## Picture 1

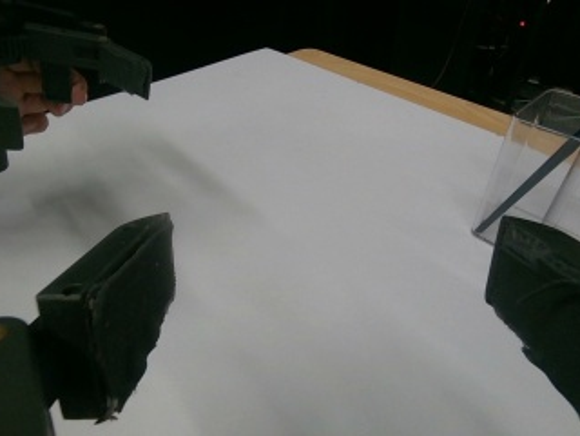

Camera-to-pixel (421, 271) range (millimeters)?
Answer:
281 millimetres
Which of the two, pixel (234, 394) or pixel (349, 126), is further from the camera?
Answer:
pixel (349, 126)
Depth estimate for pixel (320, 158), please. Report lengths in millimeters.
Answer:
393 millimetres
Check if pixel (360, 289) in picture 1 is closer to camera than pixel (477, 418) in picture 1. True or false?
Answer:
false
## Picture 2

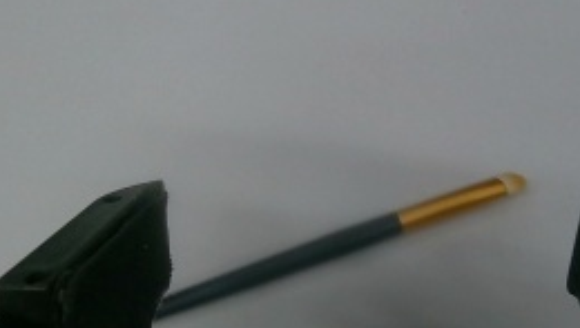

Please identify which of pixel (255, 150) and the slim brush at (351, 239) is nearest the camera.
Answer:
the slim brush at (351, 239)
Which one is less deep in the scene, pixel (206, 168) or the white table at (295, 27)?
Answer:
pixel (206, 168)
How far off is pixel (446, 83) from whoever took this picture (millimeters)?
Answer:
184 millimetres
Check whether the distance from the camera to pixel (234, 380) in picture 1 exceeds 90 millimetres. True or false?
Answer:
true
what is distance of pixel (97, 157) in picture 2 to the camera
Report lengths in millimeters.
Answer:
192 millimetres
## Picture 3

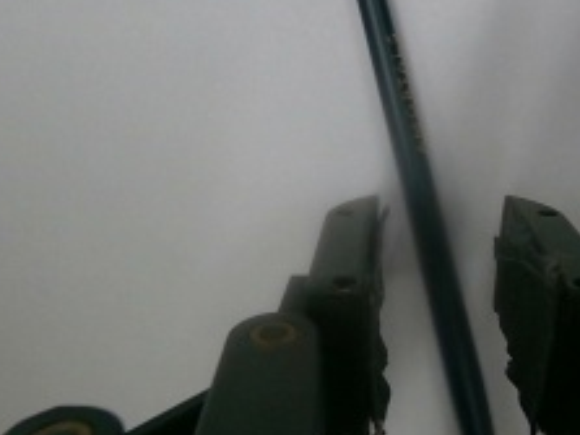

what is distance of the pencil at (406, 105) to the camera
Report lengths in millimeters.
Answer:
110 millimetres
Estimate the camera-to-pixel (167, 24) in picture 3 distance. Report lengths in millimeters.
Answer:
116 millimetres
